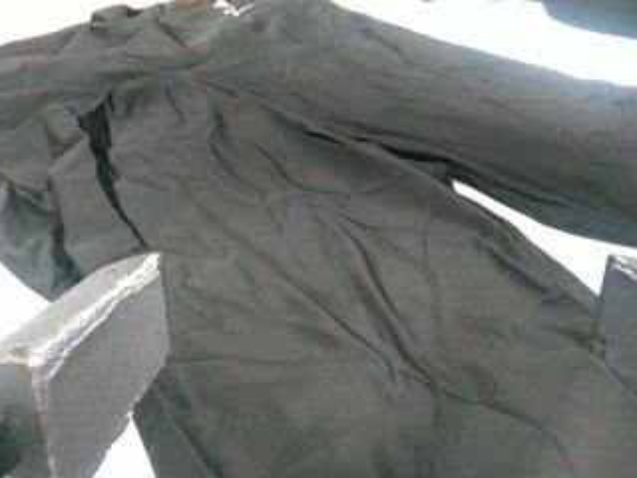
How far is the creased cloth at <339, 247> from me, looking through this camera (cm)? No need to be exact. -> About 20 centimeters from the camera.
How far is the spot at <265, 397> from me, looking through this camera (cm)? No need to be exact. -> About 15 centimeters from the camera.
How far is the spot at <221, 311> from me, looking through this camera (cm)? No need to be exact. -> About 17 centimeters from the camera.
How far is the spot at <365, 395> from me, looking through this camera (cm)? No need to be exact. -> About 15 centimeters from the camera.
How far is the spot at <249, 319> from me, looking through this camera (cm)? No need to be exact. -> About 17 centimeters from the camera.
